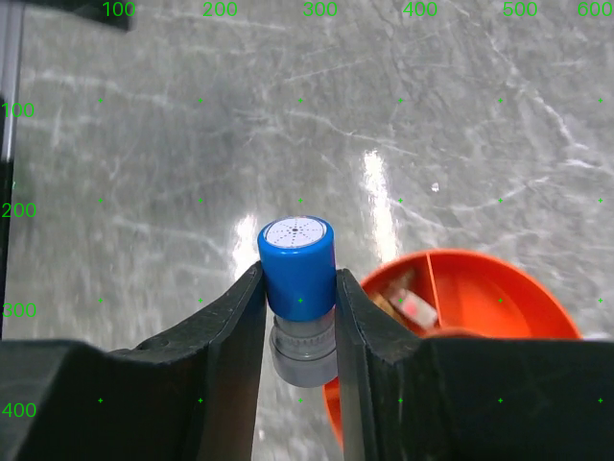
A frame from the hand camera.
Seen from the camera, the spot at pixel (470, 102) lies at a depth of 0.342 m.
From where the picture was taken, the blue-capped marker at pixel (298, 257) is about 0.128 m away.
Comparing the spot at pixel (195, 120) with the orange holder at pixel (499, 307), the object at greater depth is the spot at pixel (195, 120).
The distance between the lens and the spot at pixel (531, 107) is 0.332 m.
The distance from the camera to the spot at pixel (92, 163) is 0.390 m.
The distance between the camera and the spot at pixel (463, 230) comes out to 0.320 m.
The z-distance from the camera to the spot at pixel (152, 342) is 0.077 m.
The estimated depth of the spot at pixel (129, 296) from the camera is 0.354 m.
